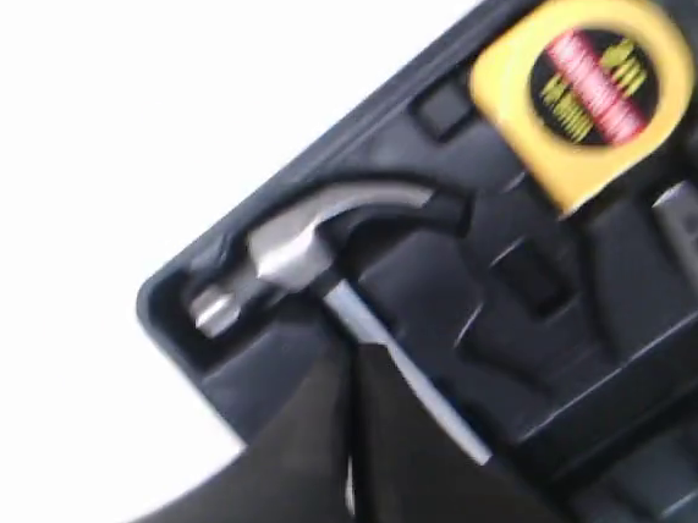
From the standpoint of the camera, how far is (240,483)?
2.70 inches

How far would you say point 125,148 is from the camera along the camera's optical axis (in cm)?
21.2

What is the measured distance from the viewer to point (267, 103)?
0.20 meters

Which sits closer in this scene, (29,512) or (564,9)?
(564,9)

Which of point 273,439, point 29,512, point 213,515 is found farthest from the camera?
point 29,512

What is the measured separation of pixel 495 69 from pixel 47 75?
154 mm

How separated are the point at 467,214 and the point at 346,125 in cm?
5.1

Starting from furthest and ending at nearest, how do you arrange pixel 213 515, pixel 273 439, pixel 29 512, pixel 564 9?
1. pixel 29 512
2. pixel 564 9
3. pixel 273 439
4. pixel 213 515

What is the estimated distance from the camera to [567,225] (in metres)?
0.20

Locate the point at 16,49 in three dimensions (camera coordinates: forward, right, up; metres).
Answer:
(0.209, -0.117, 0.075)

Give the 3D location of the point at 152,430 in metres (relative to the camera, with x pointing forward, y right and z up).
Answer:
(0.232, -0.075, -0.064)

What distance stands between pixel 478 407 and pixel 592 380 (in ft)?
0.13

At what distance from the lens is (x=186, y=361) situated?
0.711 feet

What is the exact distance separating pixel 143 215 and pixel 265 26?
0.260 feet

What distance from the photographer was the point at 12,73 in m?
0.21

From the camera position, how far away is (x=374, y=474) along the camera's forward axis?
0.08 metres

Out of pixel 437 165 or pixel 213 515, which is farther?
pixel 437 165

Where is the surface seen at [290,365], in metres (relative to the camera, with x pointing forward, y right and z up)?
(0.212, -0.021, -0.037)

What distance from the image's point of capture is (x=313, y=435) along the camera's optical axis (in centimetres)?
8.2

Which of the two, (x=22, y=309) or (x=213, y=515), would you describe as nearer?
(x=213, y=515)

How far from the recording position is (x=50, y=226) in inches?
8.61

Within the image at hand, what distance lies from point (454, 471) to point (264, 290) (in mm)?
142
